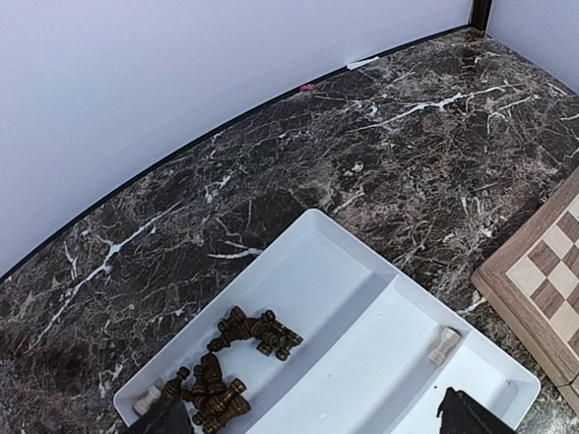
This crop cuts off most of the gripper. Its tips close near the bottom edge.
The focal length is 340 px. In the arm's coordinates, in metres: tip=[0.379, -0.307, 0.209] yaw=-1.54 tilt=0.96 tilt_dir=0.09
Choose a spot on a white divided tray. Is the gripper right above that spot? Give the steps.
White divided tray: at (353, 399)
Spot straight below the gripper: (332, 419)
Error right in the image: about 0.019 m
Error up in the image: about 0.017 m
Image right, in the arm's axes = (cos(yaw), sin(yaw)) = (cos(-1.54), sin(-1.54)) = (0.031, -1.000)
Image up, in the arm's axes = (-sin(yaw), cos(yaw)) = (1.000, 0.031)
Move = error right * image right + error up * image up = 0.019 * (0.031, -1.000) + 0.017 * (1.000, 0.031) = (0.018, -0.018) m
Goal = tip + move = (0.379, -0.307) + (0.018, -0.018) = (0.397, -0.325) m
Distance to move = sqrt(0.018^2 + (-0.018)^2) = 0.025 m
Lined up (within 0.02 m)? 0.025 >= 0.02, so no
